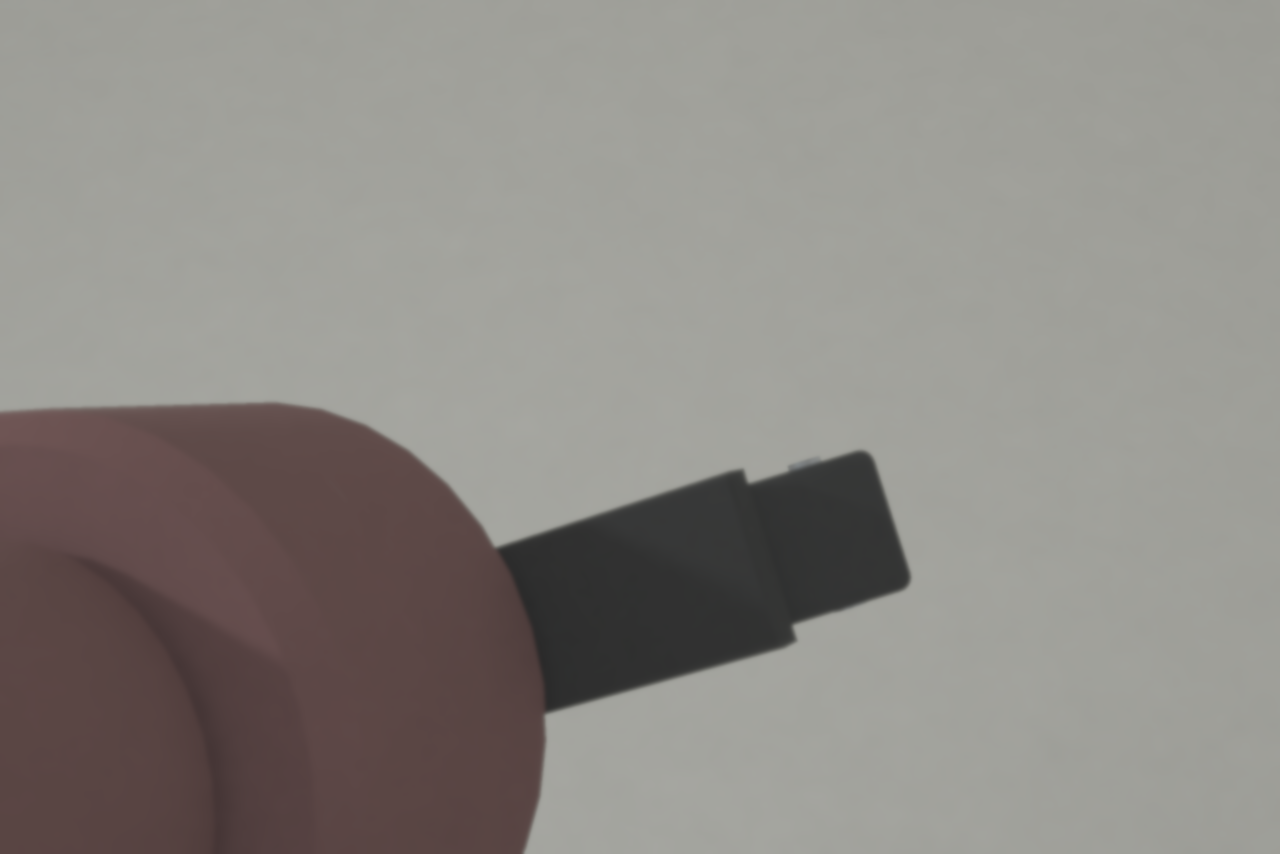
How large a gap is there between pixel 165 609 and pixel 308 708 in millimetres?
18

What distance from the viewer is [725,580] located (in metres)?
0.178

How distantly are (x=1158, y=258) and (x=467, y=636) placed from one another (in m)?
1.755

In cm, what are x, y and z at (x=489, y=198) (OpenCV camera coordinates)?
(-17.8, -27.0, 188.8)

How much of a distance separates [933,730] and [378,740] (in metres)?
1.228

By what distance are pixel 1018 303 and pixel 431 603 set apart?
164.4 centimetres

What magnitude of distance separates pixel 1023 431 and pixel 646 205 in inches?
21.26

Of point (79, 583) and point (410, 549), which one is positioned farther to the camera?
point (410, 549)

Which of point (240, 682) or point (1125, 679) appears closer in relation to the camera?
point (240, 682)

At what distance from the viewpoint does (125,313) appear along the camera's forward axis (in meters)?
1.729

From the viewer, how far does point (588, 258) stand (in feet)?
5.913

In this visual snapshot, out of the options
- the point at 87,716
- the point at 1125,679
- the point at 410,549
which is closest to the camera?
the point at 87,716

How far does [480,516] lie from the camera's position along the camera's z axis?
1.507m

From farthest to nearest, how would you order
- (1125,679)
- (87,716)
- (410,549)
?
1. (1125,679)
2. (410,549)
3. (87,716)

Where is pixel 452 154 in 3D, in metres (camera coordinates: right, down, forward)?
(-0.230, -0.334, 1.956)

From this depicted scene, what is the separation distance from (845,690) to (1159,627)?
0.958 feet

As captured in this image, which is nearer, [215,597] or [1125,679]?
[215,597]

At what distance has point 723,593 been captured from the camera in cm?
17.8

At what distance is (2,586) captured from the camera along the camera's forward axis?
0.140 meters

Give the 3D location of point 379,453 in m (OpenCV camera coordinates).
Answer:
(-0.030, 0.003, 0.182)

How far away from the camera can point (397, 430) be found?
1.594 m

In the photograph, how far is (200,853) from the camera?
144 mm

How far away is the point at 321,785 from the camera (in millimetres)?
146
